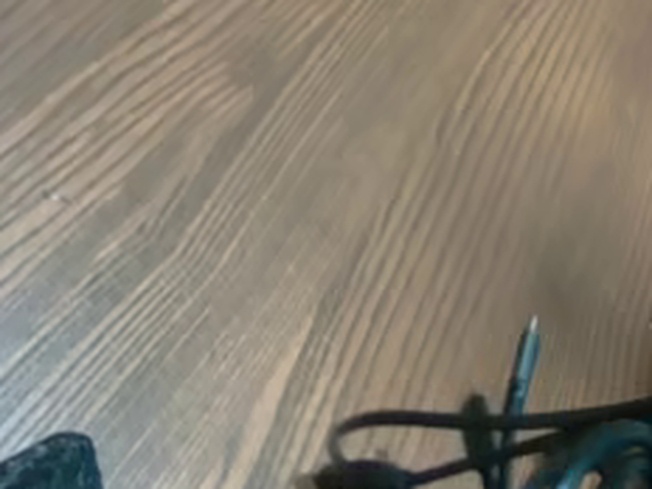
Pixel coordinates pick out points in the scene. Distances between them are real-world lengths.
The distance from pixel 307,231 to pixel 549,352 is 15.3 centimetres.
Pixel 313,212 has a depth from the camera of 49.6 centimetres.
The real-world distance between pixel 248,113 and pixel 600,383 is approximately 24.9 centimetres.
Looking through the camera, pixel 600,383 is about 51.6 centimetres away.
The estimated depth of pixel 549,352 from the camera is 51.4 centimetres.
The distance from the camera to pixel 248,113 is 50.9 centimetres.
